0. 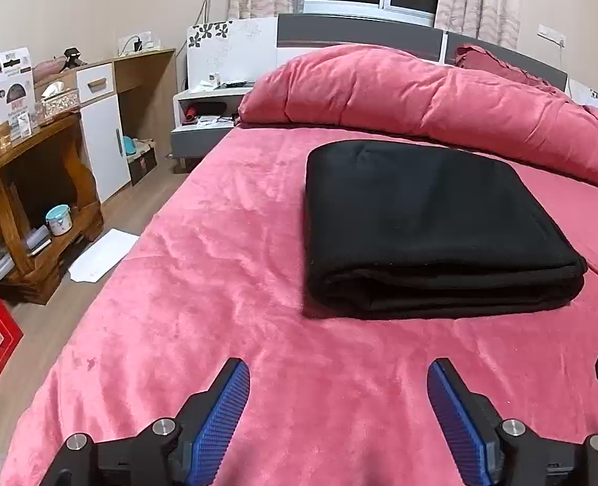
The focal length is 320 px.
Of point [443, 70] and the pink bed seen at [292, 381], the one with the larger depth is point [443, 70].
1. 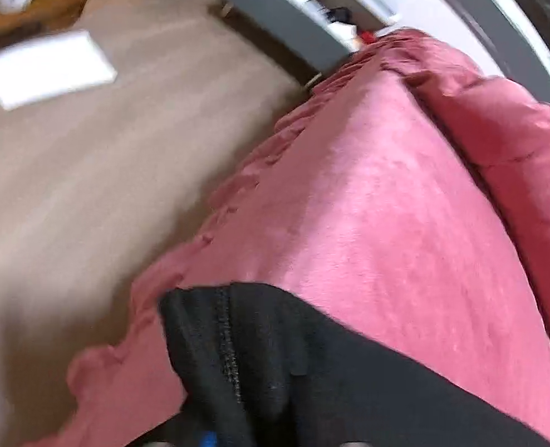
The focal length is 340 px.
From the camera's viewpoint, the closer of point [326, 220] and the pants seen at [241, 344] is the pants seen at [241, 344].
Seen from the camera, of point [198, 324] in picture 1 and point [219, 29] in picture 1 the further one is point [219, 29] in picture 1.
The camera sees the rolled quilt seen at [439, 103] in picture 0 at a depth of 642 millimeters.
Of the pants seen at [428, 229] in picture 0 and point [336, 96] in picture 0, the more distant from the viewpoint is point [336, 96] in picture 0.
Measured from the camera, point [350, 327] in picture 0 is 268 millimeters away.
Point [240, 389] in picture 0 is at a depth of 106 millimeters.
